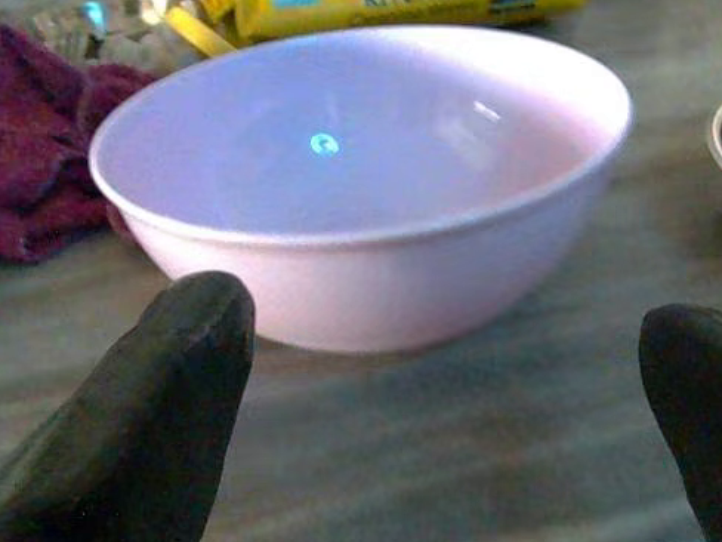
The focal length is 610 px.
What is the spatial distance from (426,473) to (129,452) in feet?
0.300

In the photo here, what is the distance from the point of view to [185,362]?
0.073 m

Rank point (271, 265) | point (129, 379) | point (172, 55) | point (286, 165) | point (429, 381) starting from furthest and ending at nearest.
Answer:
point (172, 55) > point (286, 165) > point (429, 381) > point (271, 265) > point (129, 379)

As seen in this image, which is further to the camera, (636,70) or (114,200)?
(636,70)

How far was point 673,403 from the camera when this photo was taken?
0.277 feet

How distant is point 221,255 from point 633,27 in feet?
1.259

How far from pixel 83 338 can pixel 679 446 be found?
0.573 ft

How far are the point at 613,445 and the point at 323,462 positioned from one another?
70mm

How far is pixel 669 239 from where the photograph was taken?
7.72 inches

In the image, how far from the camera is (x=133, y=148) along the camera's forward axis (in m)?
0.169

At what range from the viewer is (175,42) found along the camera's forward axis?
1.089ft

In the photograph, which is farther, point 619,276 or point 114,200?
point 619,276

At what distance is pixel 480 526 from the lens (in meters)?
0.126

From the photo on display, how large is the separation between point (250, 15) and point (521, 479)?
31.1cm

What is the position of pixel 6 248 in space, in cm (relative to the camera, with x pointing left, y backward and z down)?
(12.9, -22.7, -0.8)

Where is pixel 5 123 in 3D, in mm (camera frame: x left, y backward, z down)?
(147, -257, -61)

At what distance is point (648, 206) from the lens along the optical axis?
8.38 inches

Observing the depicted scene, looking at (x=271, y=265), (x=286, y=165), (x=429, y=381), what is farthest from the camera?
(x=286, y=165)

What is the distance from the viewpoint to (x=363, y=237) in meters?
0.108

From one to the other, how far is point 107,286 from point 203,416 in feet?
0.507

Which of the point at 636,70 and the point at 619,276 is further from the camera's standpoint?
the point at 636,70

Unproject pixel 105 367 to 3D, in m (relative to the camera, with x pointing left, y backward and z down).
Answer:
(0.029, -0.070, 0.011)

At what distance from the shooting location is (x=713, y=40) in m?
0.355
